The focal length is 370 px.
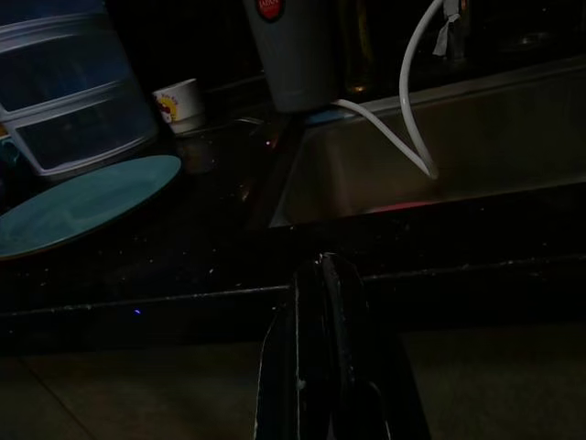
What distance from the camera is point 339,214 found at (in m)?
0.626

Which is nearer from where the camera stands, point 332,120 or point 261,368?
point 261,368

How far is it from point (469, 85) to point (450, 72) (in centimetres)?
3.7

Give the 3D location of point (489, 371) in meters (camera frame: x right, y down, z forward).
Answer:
(0.126, 0.101, 0.233)

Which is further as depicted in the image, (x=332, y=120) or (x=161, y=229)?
(x=332, y=120)

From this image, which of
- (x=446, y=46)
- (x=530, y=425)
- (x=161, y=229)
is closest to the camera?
(x=530, y=425)

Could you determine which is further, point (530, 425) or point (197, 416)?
point (197, 416)

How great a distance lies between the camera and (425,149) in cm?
43.6

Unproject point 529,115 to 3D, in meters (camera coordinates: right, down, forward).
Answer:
(0.362, -0.149, 0.557)

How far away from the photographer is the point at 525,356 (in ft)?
0.728

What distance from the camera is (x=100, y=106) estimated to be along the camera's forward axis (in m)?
0.607

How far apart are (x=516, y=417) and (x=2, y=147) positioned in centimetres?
80.8

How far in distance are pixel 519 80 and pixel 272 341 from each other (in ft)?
2.068

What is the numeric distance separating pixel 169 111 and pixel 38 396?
487mm

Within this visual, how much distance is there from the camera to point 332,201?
60.9 cm

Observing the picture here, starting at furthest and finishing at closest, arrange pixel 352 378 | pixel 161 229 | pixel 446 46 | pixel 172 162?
pixel 446 46
pixel 172 162
pixel 161 229
pixel 352 378

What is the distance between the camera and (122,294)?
0.239 meters

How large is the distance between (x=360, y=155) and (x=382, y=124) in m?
0.064

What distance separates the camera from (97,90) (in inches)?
23.36

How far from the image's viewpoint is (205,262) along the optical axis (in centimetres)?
24.7

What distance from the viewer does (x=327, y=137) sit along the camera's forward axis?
598 millimetres

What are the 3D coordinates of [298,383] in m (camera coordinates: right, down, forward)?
(0.001, 0.030, 0.064)

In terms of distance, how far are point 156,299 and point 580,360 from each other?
0.842 ft
